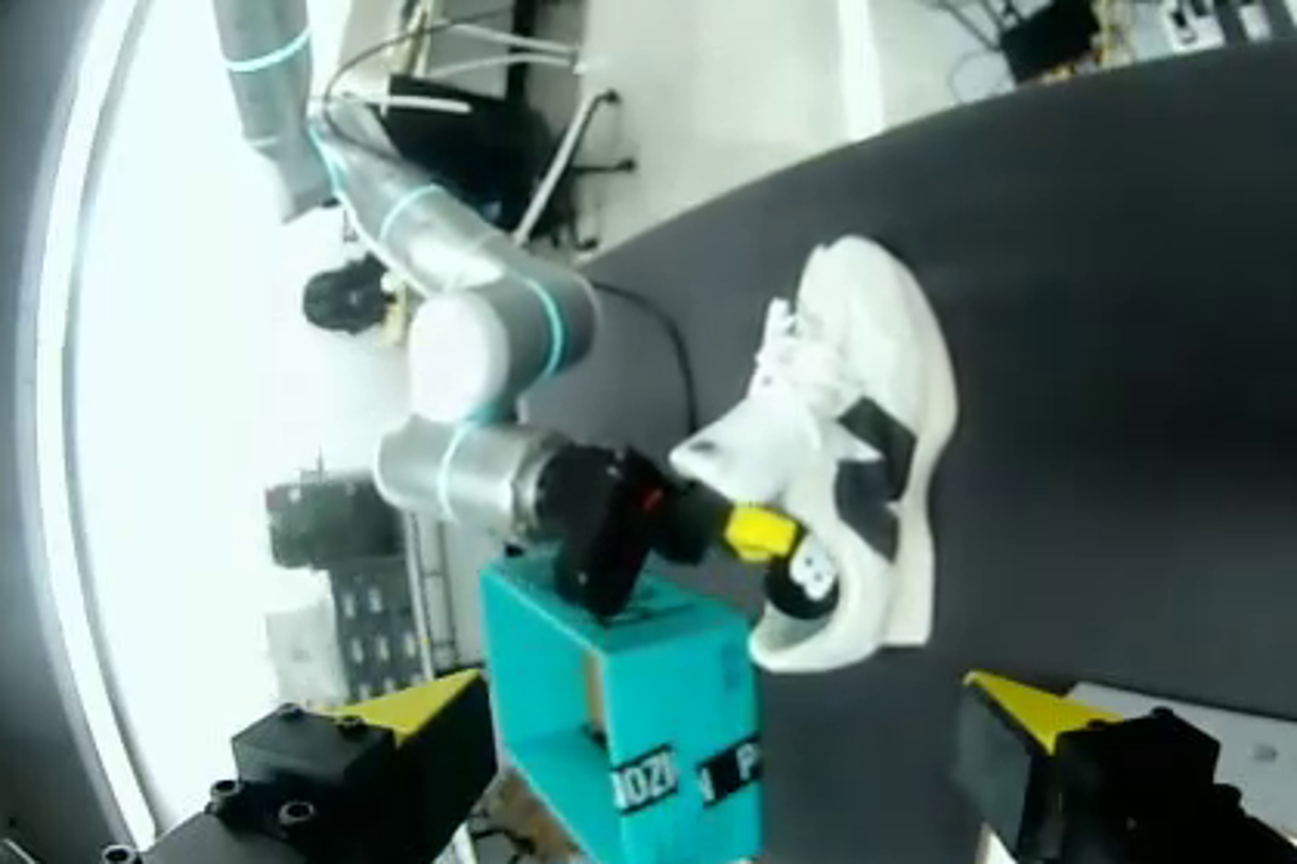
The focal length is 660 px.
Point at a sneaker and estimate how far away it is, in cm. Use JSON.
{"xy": [834, 438], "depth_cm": 40.1}
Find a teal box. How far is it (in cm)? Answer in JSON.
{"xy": [626, 713], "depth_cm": 51.3}
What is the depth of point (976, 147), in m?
0.376
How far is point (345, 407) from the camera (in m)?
2.776
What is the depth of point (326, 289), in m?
2.578
